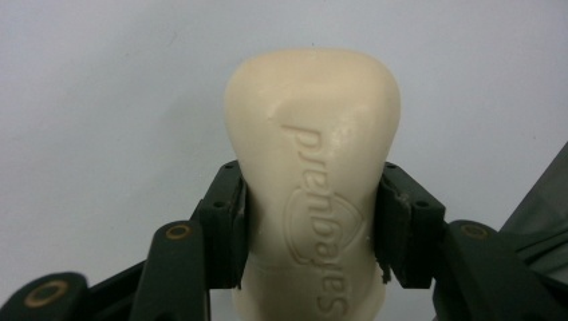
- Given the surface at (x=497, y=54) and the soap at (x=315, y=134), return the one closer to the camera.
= soap at (x=315, y=134)
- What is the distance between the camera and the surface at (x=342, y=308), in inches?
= 3.0
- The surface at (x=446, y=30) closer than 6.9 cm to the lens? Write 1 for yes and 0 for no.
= 0
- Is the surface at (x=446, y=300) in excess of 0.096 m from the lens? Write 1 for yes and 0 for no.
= 0
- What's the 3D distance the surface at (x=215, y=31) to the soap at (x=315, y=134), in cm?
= 10.6
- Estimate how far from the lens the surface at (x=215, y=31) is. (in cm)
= 14.7
